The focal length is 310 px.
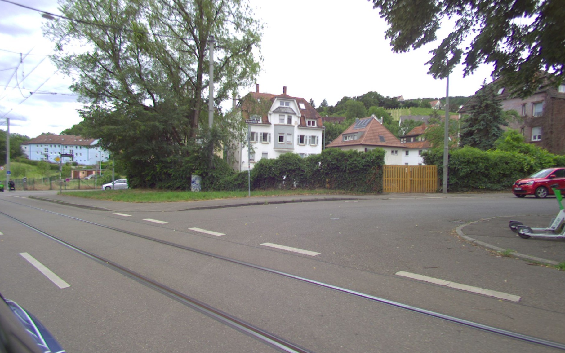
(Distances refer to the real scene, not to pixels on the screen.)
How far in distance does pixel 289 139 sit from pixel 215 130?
32223 mm

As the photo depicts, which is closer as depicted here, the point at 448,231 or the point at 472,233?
the point at 472,233

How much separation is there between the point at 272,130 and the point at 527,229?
44.3 metres

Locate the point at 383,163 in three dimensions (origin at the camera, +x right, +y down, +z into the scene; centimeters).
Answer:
(637, -82, 1955)

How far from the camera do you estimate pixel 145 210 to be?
13844mm

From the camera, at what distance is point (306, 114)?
53.0m

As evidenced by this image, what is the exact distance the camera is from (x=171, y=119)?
21.3 metres

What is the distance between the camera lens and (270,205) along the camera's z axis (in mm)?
15516

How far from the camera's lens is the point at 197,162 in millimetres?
21379

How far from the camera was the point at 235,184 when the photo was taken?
20.9 m

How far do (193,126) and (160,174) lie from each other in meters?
4.90

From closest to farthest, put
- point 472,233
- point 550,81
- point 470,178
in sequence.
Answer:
1. point 472,233
2. point 550,81
3. point 470,178

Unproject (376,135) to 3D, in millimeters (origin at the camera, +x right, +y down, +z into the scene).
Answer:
(17890, -7551, 58909)

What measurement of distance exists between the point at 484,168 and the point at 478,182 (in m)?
0.88

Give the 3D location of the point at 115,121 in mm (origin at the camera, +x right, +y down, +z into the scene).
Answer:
(-11080, -3530, 20355)

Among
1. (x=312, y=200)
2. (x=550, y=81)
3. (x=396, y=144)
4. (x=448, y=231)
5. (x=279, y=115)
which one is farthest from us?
(x=396, y=144)

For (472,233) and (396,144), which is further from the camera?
(396,144)

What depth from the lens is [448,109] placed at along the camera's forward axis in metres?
19.1

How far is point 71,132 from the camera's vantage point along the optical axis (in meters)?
20.1

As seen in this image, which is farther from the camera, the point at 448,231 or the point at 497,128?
the point at 497,128

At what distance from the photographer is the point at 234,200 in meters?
16.2

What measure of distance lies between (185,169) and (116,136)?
5.18 m

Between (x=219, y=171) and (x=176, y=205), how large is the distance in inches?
270
